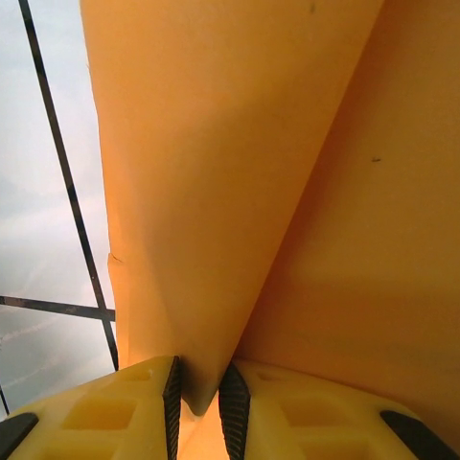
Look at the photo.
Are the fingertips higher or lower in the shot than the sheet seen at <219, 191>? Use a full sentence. In the shot, the fingertips appear lower than the sheet seen at <219, 191>.
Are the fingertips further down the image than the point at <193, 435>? No.
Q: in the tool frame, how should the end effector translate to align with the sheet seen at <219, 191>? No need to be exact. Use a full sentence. Lining the jaws up with the sheet seen at <219, 191> requires a translation of 0 centimeters to the right and 5 centimeters up.
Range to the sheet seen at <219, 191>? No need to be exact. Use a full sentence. The distance from the camera to the sheet seen at <219, 191> is 7 centimeters.
